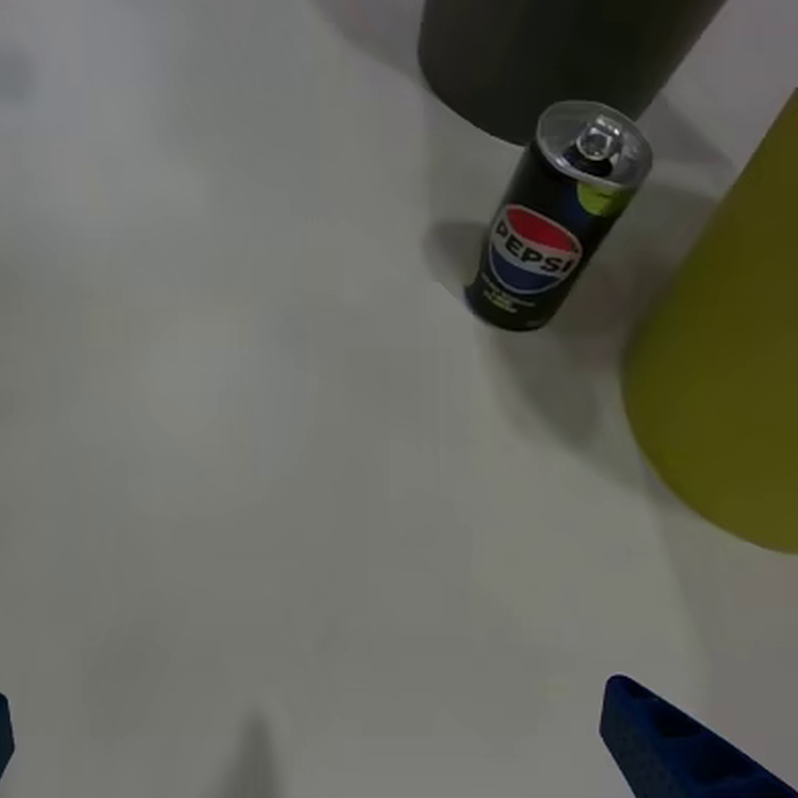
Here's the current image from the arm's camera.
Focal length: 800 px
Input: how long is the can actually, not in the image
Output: around 4.4 inches
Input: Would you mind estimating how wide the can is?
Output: around 1.9 inches
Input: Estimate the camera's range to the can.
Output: around 13.8 inches
